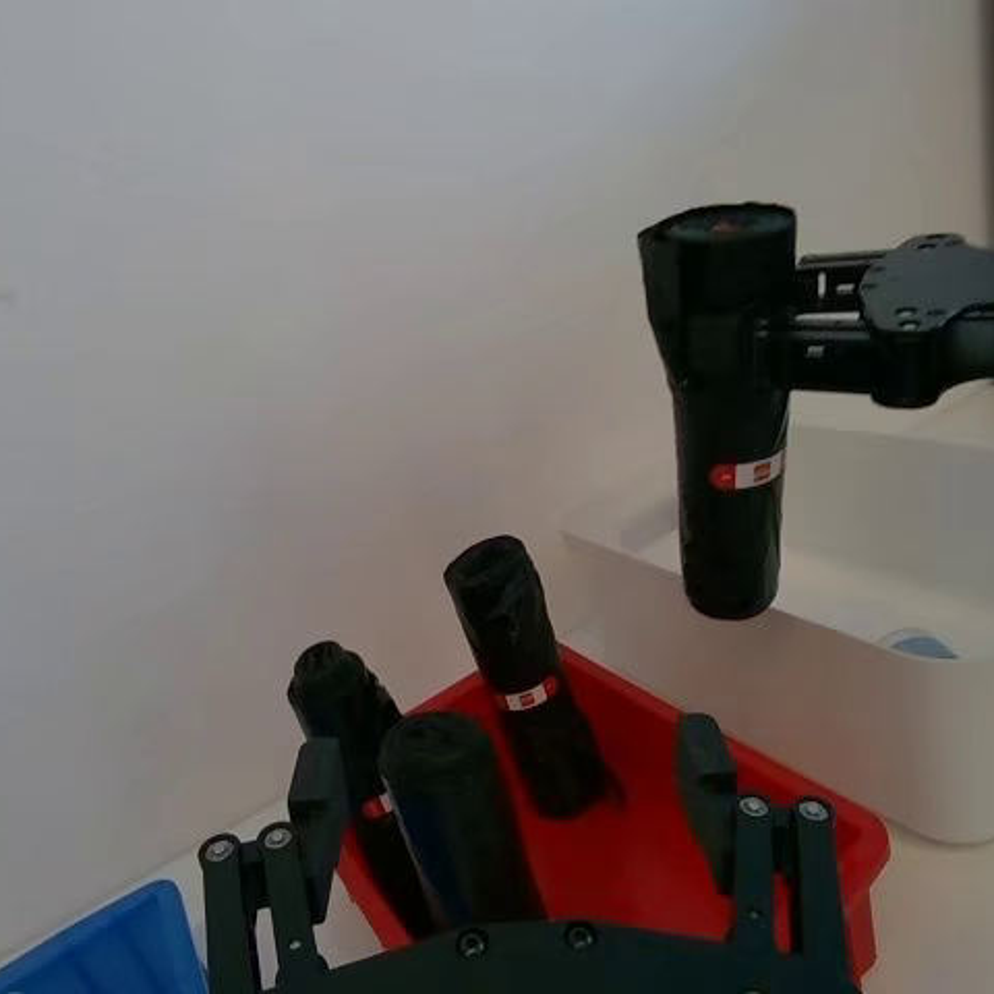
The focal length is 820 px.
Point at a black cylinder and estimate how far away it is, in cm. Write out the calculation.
Location: (437, 756)
Edges: (409, 838), (509, 806)
Apparent span = sqrt((509 - 409)^2 + (838 - 806)^2) = 105 px
Physical span: about 3.6 cm
Distance from the camera = focal length * physical span / apparent span = 820 * 3.6 / 105 = 28.1 cm
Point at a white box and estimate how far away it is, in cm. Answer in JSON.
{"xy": [984, 547], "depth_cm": 48.8}
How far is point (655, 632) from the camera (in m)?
0.48
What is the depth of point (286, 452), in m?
0.50
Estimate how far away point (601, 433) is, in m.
0.62
